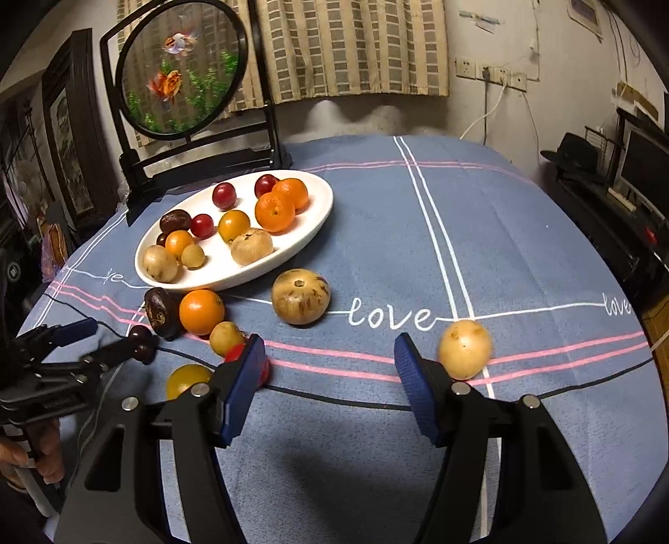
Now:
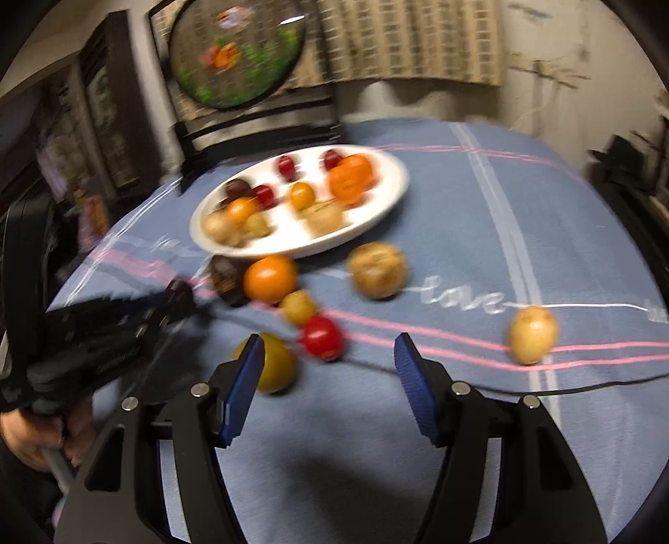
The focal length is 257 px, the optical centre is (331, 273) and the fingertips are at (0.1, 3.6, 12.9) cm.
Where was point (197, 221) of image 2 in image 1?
[139, 254]
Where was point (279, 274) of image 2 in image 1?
[207, 306]
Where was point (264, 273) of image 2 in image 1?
[193, 306]
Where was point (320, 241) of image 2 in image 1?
[247, 270]
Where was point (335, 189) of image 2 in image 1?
[263, 217]
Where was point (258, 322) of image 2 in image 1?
[189, 354]
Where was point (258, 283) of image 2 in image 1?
[188, 315]
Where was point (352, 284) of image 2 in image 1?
[276, 312]
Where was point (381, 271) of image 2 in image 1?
[301, 297]
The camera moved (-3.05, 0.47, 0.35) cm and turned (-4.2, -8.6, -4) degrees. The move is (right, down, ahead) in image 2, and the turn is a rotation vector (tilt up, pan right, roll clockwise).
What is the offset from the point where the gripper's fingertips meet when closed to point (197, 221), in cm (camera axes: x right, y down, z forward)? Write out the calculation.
Same point in image 1: (139, 254)
Lens distortion: too large to triangulate
Estimated depth ≈ 27.3 cm
Right of the camera ≈ -16.0 cm
Down from the camera ≈ -6.2 cm
Offset = (right, down, depth) − fingertips = (-16.0, -6.2, 27.3) − (0.1, 3.6, 12.9) = (-16.1, -9.8, 14.4) cm
Between the fingers? no
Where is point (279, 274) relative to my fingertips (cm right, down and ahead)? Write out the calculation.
Same point in image 1: (207, 306)
Lens distortion: too large to triangulate
Estimated depth ≈ 19.0 cm
Right of the camera = (x − centre x) × depth ÷ focal length = (279 − 331) × 19.0 ÷ 257 = -3.8 cm
Down from the camera = (y − centre y) × depth ÷ focal length = (274 − 273) × 19.0 ÷ 257 = 0.1 cm
Offset = (right, down, depth) − fingertips = (-3.8, 0.1, 19.0) − (0.1, 3.6, 12.9) = (-3.9, -3.5, 6.1) cm
Between the fingers? no
